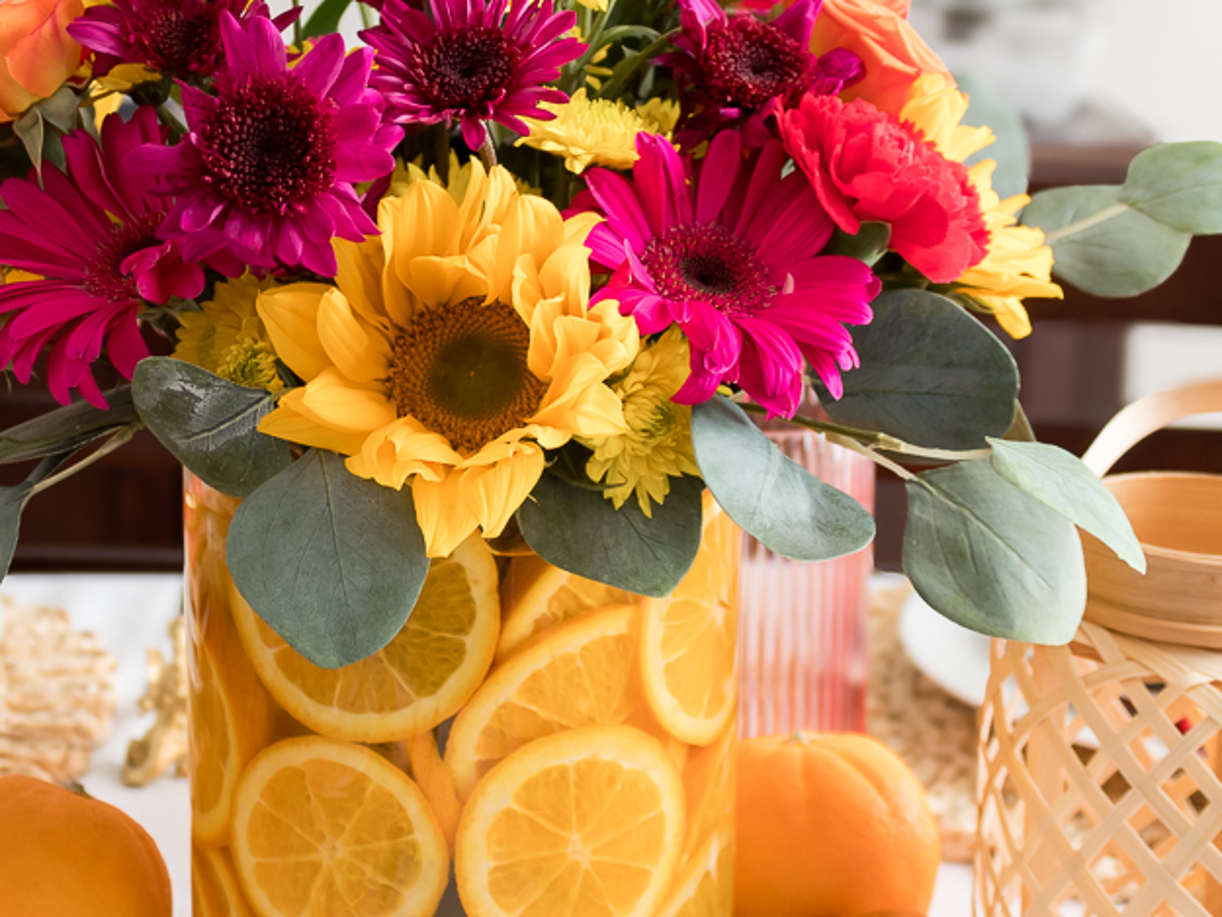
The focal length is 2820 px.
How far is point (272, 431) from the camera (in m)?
0.730
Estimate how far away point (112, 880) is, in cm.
83.2
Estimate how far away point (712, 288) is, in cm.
73.8
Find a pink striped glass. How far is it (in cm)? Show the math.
Location: (806, 616)
Opposite edges: (794, 732), (822, 436)
Span in the image = sqrt((822 - 794)^2 + (732 - 436)^2) = 297 px
Real span ≈ 10.5 cm
Distance = focal length * real span / span in the image = 2820 * 10.5 / 297 = 99.7 cm
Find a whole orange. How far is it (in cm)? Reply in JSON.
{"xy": [38, 910], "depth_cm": 82.4}
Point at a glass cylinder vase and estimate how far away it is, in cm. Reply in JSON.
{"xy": [462, 869], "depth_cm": 75.8}
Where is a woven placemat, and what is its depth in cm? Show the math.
Location: (921, 724)
Opposite edges: (871, 589), (970, 857)
Span in the image = sqrt((970 - 871)^2 + (857 - 589)^2) = 286 px
Real span ≈ 10.9 cm
Distance = focal length * real span / span in the image = 2820 * 10.9 / 286 = 107.5 cm
